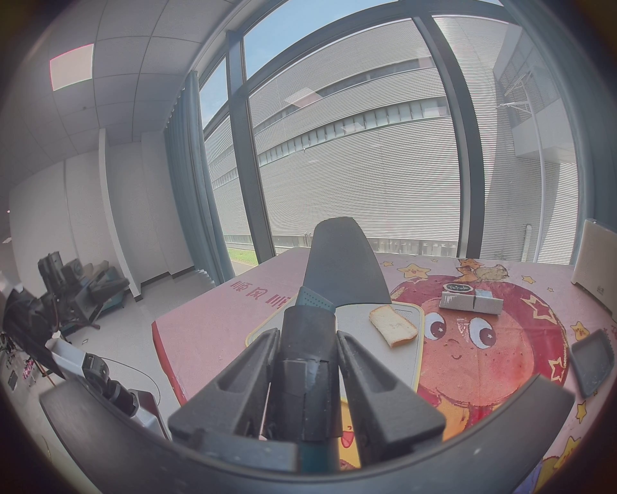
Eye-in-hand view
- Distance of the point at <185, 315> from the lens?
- roughly 13.1 in
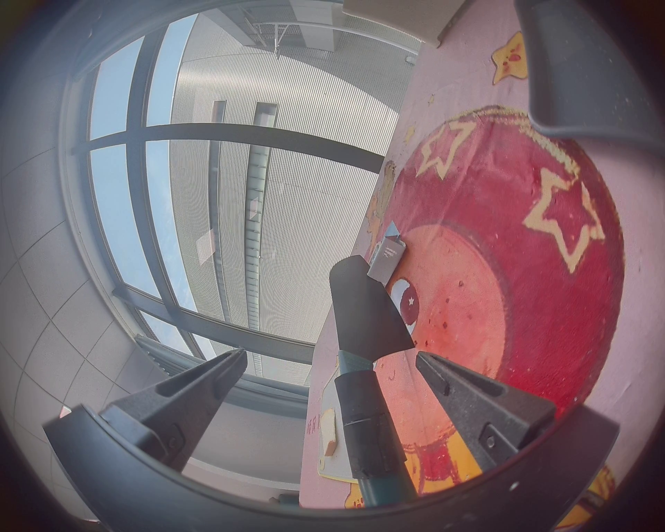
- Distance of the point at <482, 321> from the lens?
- roughly 3.2 in
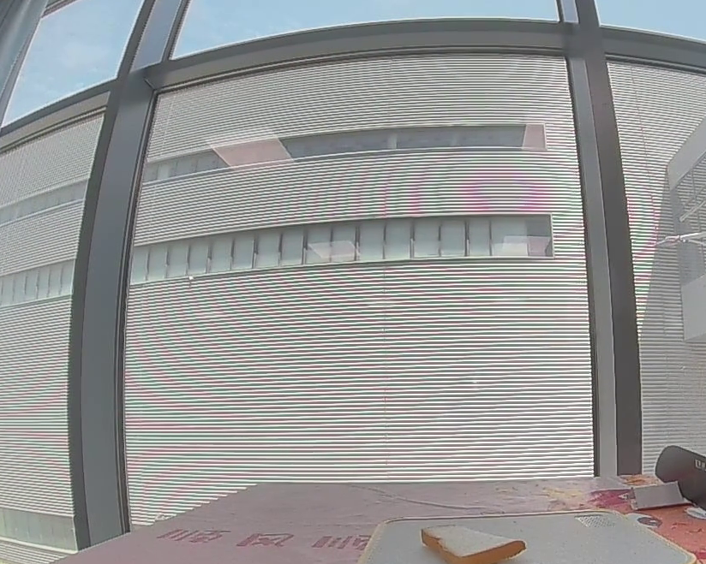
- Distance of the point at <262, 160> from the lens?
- roughly 58.7 in
